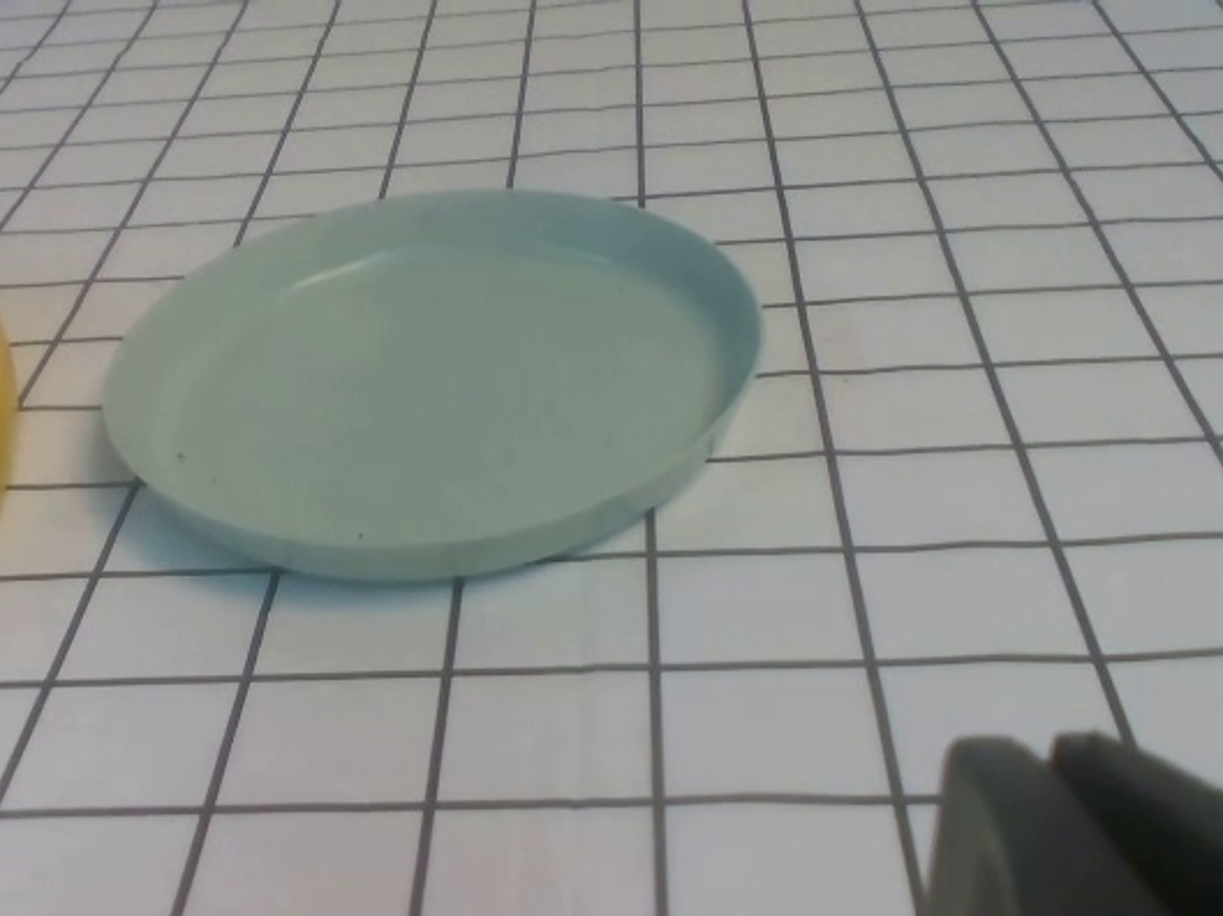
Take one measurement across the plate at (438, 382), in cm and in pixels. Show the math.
Real size ~ 18.4 cm
Edge pixels: (105, 417), (756, 355)
Size in pixels = sqrt((756 - 105)**2 + (417 - 355)**2) = 654 px
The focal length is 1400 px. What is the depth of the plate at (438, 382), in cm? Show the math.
Distance = focal length * real size / size in pixels = 1400 * 18.4 / 654 = 39.4 cm
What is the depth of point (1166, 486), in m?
0.361
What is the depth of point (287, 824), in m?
0.298
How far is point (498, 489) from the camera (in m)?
0.376
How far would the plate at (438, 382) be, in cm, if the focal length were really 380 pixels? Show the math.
Distance = focal length * real size / size in pixels = 380 * 18.4 / 654 = 10.7 cm
